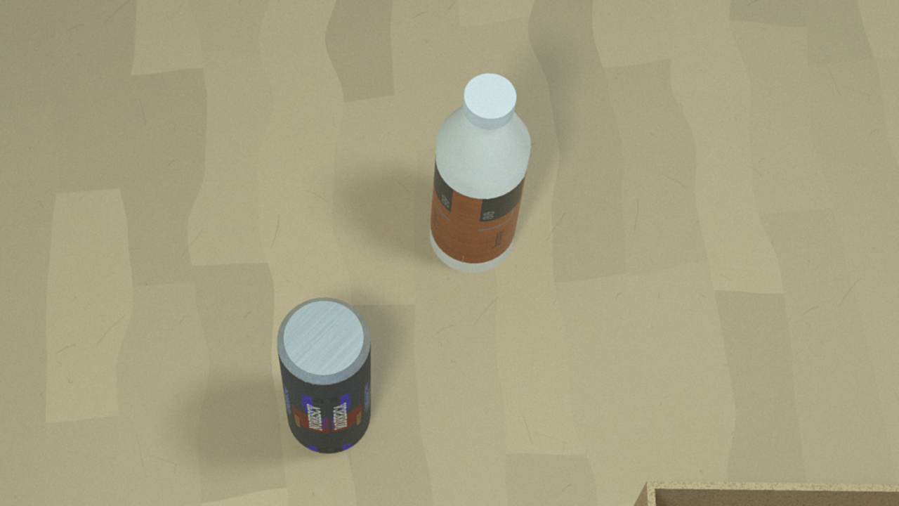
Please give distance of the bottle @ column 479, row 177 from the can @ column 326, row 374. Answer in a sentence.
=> The distance is about 15.4 cm.
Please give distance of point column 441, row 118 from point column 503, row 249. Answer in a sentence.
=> The distance is about 12.0 cm.
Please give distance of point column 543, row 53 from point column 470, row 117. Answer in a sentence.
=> The distance is about 24.4 cm.
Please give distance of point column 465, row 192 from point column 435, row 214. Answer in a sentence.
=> The distance is about 6.5 cm.
